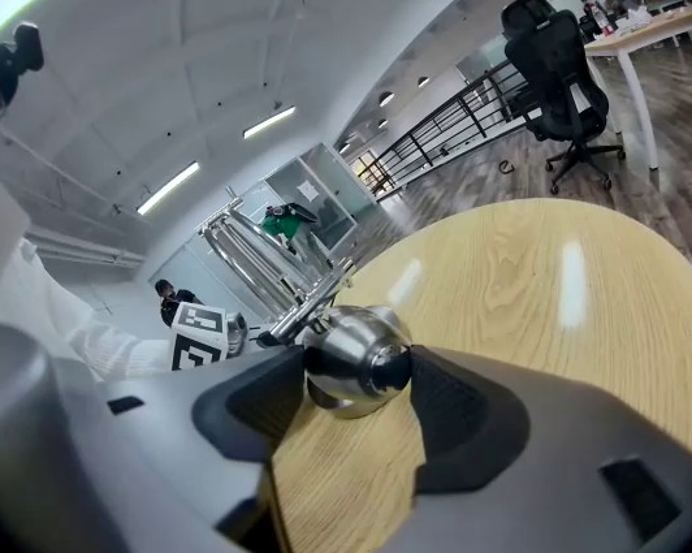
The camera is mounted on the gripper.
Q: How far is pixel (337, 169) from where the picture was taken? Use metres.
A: 4.890m, roughly.
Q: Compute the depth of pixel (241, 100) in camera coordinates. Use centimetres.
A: That's 271.5cm.
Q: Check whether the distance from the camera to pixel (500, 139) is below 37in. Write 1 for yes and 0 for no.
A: 0
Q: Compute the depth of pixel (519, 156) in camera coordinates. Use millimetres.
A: 1470mm.
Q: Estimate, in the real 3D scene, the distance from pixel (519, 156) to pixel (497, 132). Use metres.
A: 1.489m or so.
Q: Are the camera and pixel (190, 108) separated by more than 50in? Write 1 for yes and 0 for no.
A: 1
